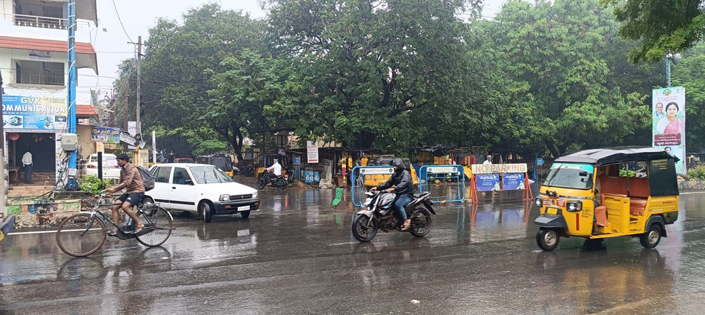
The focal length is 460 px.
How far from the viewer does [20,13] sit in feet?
78.2

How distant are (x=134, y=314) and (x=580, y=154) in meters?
7.78

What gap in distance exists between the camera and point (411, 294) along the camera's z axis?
5.78 meters

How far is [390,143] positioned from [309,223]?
1564 cm

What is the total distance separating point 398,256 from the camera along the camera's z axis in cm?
805

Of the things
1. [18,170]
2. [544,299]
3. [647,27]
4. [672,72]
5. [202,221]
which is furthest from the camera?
[672,72]

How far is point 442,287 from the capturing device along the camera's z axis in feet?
19.9

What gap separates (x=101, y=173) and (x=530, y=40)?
87.4ft

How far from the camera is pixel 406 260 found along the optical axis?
7.75 m

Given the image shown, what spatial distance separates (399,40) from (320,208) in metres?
10.9

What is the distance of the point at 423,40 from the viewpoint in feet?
74.9

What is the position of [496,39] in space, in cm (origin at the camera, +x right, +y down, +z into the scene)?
(991, -813, 3230)

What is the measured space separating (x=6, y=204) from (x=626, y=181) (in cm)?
1055

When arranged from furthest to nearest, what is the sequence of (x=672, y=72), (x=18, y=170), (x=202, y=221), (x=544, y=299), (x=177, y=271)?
(x=672, y=72), (x=18, y=170), (x=202, y=221), (x=177, y=271), (x=544, y=299)

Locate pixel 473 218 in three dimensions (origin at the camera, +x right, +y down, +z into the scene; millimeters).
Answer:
(3356, 1701, 12994)

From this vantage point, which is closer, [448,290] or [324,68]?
[448,290]

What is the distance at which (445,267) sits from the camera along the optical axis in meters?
7.23

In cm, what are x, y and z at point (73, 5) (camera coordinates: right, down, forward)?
(-883, -479, 1460)

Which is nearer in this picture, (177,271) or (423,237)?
(177,271)

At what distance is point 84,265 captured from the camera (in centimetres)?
732

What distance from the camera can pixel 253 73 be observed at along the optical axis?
1011 inches

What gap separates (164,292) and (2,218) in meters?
2.54

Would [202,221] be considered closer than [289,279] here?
No
